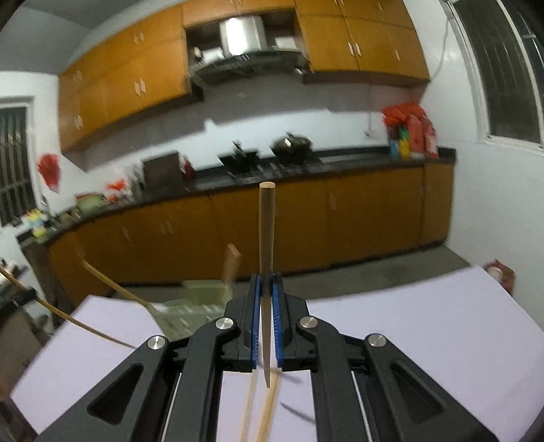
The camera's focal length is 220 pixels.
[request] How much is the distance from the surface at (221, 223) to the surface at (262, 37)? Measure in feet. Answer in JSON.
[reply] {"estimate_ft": 4.9}
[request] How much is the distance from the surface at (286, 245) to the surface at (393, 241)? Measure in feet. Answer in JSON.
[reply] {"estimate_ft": 2.8}
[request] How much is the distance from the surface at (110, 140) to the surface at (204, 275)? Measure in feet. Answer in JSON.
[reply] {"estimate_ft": 5.9}
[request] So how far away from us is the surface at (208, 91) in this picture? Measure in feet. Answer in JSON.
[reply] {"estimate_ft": 5.5}
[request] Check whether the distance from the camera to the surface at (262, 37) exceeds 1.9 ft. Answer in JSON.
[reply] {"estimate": true}
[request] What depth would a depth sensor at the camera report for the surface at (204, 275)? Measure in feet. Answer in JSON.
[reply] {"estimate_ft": 5.3}
